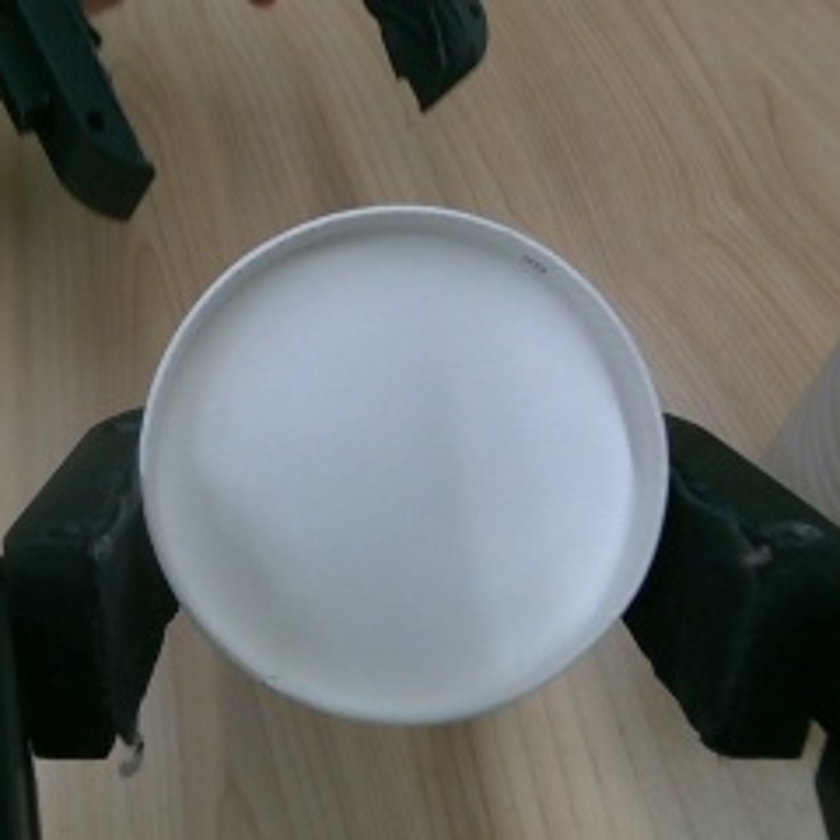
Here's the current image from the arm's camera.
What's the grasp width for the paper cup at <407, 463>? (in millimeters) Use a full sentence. The real-world width of the paper cup at <407, 463> is close to 54 millimeters.
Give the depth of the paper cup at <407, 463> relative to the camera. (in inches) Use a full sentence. The paper cup at <407, 463> has a depth from the camera of 3.2 inches.
